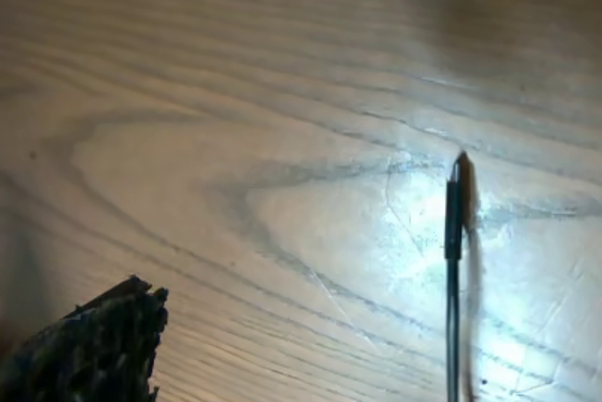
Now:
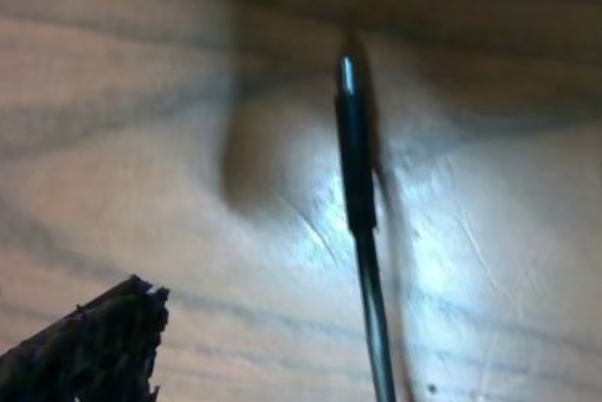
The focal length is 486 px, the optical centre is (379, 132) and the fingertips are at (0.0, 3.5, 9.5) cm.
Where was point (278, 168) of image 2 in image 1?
[408, 216]
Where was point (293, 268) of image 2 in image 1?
[407, 279]
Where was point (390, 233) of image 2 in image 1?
[470, 269]
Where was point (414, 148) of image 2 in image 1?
[489, 218]
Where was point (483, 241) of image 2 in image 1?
[526, 283]
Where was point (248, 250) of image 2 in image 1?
[382, 264]
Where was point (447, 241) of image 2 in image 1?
[504, 280]
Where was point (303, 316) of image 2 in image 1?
[408, 312]
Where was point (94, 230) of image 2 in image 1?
[295, 236]
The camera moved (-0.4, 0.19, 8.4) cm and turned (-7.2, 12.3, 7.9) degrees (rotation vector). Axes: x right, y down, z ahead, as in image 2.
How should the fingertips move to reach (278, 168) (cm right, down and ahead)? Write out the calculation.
In image 1: (408, 216)
Lens distortion: small
Corrected for the turn = (408, 216) rotated by (7.2, -12.3, -7.9) degrees = (311, 157)
Shift in x = 311 - 278 = 33 px
Pixels from centre = 311 - 379 = -68 px
Depth = (focal length × move right - pixels from centre × move ahead) / shift = (486 × (-0.4) - (-68) × 8.4) / 33 = (-194.4 - (-571.2)) / 33 = 376.8 / 33 = 11.4 cm
Right of the camera = (x - centre x) × depth / focal length = (278 - 379) × 11.4 / 486 = -2.4 cm
Down from the camera = (y - centre y) × depth / focal length = (168 - 132) × 11.4 / 486 = 0.8 cm
Offset = (right, down, depth) - fingertips = (-2.4, 0.8, 11.4) - (0.0, 3.5, 9.5) = (-2.4, -2.7, 1.9) cm
Between the fingers? no
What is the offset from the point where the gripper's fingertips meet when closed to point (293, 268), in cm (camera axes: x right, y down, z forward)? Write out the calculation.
In image 1: (407, 279)
Lens distortion: small
Corrected for the turn = (407, 279) rotated by (7.2, -12.3, -7.9) degrees = (318, 217)
Shift in y = 217 - 268 = -51 px
Pixels from centre = 217 - 132 = 85 px
Depth = (focal length × move down - pixels from centre × move ahead) / shift = (486 × 0.19 - 85 × 8.4) / (-51) = (92.34 - 714) / (-51) = -621.66 / (-51) = 12.2 cm
Right of the camera = (x - centre x) × depth / focal length = (293 - 379) × 12.2 / 486 = -2.2 cm
Down from the camera = (y - centre y) × depth / focal length = (268 - 132) × 12.2 / 486 = 3.4 cm
Offset = (right, down, depth) - fingertips = (-2.2, 3.4, 12.2) - (0.0, 3.5, 9.5) = (-2.2, -0.1, 2.7) cm
Between the fingers? no
